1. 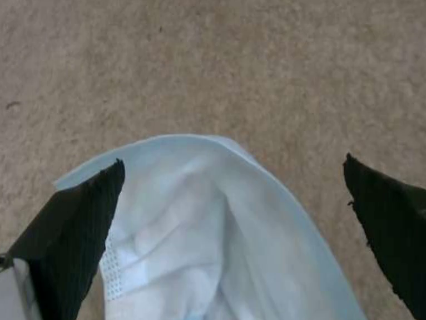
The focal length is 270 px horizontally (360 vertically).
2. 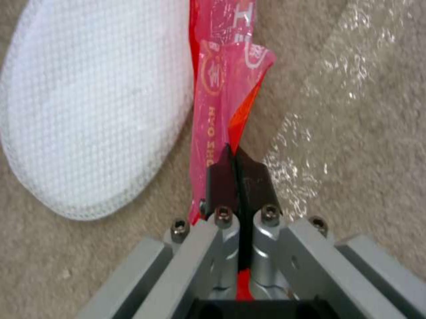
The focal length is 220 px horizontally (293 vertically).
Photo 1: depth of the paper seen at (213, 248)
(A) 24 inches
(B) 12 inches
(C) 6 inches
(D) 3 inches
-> C
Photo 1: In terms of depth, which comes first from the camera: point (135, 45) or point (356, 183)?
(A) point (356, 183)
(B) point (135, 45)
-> A
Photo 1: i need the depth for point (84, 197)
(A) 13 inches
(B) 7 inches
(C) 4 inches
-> C
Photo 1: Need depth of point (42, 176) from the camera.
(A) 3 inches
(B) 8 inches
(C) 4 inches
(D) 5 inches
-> B
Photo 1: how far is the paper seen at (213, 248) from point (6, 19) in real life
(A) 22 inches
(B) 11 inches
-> B
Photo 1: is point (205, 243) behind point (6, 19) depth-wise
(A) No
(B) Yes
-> A
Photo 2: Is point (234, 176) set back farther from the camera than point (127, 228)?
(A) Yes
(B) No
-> B
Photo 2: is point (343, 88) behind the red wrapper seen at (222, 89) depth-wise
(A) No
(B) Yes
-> B
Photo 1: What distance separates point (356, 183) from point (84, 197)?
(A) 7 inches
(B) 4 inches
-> B
